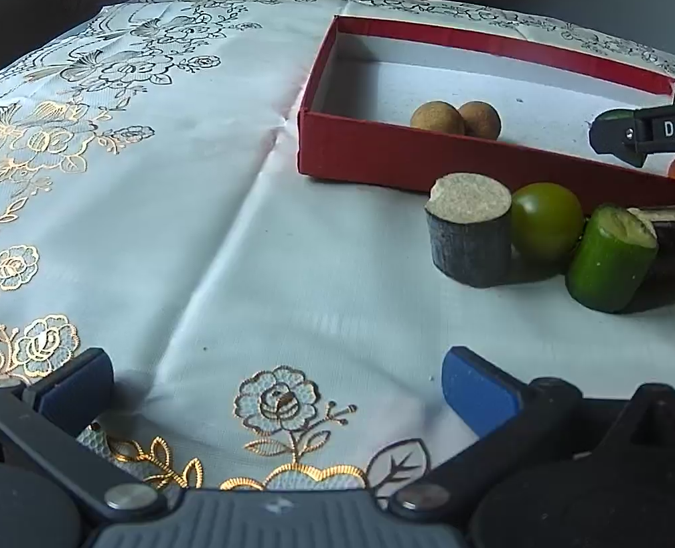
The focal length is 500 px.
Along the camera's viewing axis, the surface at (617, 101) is 0.356 metres out.
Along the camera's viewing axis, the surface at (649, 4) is 0.889 metres out.
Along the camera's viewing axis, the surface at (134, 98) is 0.297 metres out.
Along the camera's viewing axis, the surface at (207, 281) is 0.182 metres out.
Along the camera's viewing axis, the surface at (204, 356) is 0.156 metres out.
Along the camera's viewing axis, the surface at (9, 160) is 0.235 metres out.
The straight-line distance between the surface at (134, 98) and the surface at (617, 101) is 0.381 metres.
